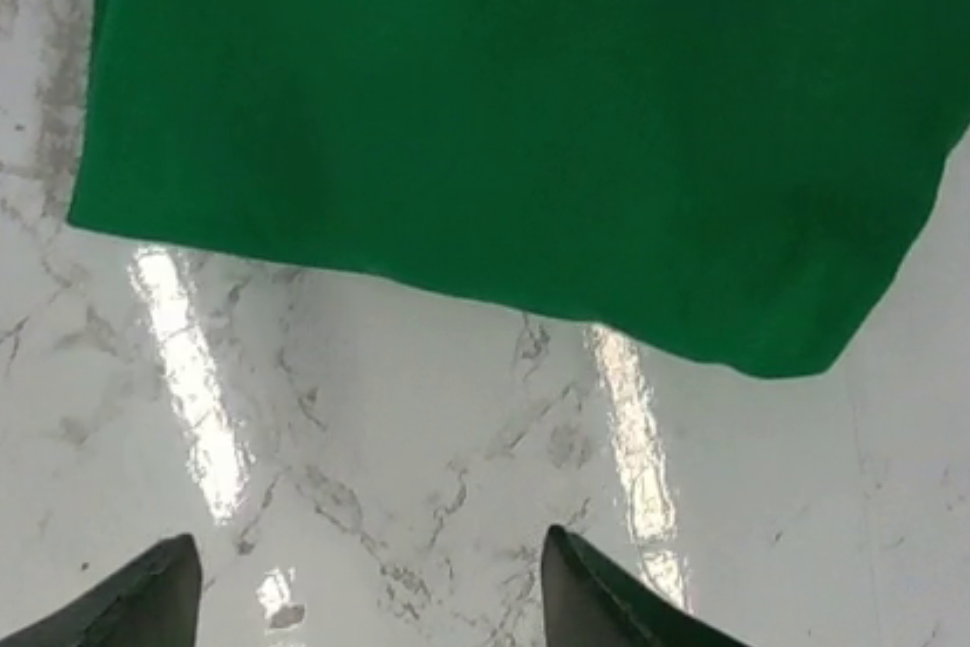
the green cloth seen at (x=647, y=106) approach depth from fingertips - 11 centimeters
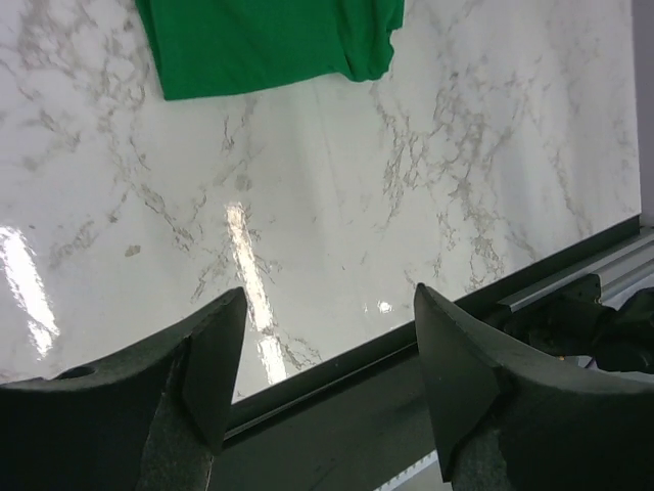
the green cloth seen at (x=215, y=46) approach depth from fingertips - 20 centimeters
